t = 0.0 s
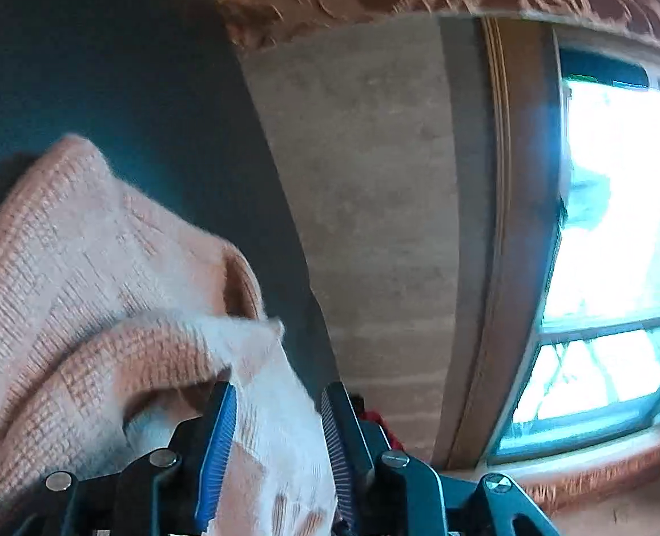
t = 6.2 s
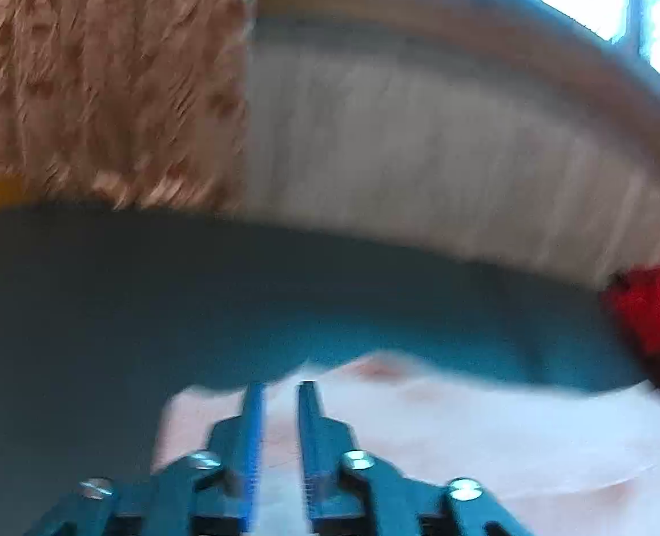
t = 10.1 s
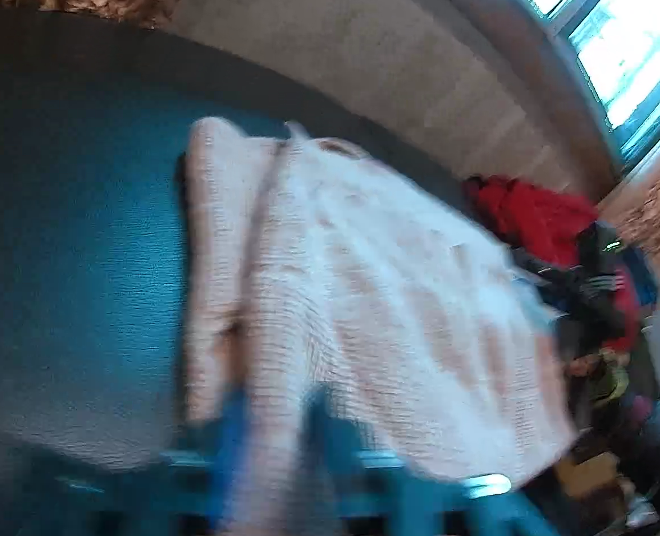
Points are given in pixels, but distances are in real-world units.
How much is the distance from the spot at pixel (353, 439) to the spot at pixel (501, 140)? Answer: That's roughly 96.0 centimetres.
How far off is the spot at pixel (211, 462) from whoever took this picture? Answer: About 7.2 centimetres from the camera.
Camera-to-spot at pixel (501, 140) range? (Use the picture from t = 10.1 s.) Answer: Depth: 82.9 centimetres.
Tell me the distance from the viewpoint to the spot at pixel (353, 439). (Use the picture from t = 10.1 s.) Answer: That's 8.8 centimetres.
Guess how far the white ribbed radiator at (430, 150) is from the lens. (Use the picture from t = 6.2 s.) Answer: Estimated at 52.7 centimetres.
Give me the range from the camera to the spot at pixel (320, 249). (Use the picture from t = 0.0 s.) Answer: Somewhere near 59.6 centimetres.
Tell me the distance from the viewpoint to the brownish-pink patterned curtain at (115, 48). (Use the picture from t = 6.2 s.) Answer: 30.2 centimetres, roughly.
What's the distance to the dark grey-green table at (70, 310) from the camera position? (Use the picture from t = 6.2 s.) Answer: Around 25.6 centimetres.
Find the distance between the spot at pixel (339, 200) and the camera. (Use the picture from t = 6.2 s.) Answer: It's roughly 57.6 centimetres from the lens.
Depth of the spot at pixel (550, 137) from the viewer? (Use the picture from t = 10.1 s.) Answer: 84.1 centimetres or so.
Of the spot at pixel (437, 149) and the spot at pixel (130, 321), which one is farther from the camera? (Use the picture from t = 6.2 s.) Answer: The spot at pixel (437, 149) lies farther out.
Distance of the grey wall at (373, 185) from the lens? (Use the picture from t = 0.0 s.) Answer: Depth: 51.2 centimetres.
